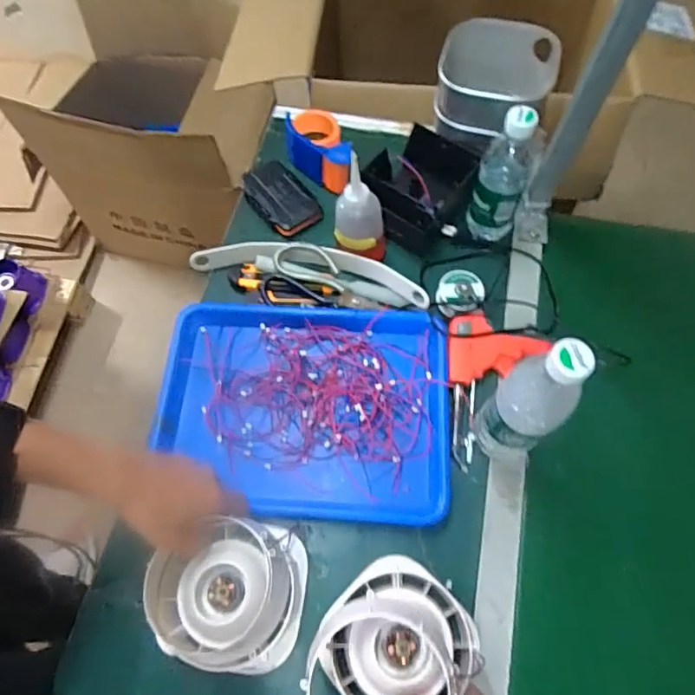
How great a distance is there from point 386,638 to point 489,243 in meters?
0.490

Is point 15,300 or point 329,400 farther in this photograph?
point 15,300

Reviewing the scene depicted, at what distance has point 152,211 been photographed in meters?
1.332

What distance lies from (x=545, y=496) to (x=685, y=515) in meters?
0.193

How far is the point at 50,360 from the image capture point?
1.389 metres

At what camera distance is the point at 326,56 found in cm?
135.9

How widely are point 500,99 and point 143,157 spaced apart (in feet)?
2.663

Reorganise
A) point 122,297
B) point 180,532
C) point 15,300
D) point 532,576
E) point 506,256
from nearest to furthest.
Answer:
1. point 180,532
2. point 506,256
3. point 532,576
4. point 15,300
5. point 122,297

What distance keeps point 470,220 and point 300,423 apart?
35.4 centimetres

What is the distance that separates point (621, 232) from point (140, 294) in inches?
51.03

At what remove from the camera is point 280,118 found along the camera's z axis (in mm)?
835

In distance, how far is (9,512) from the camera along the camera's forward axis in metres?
0.410

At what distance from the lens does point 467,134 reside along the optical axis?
68.9 centimetres

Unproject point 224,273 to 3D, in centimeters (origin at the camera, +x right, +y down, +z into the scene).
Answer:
(-16.3, -9.8, 70.1)

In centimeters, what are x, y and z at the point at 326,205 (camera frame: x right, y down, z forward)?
(-3.0, -19.7, 73.5)

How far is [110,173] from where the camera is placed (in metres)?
1.223

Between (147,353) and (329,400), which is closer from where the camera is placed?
(329,400)

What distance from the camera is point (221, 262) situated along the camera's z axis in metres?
0.704

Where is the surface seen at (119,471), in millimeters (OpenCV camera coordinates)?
(-182, 99, 421)

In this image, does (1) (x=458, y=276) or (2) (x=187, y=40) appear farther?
(2) (x=187, y=40)

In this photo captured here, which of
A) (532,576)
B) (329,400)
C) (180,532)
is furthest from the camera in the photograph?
(532,576)

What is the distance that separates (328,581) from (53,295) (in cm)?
124.0

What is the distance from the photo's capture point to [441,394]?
615mm
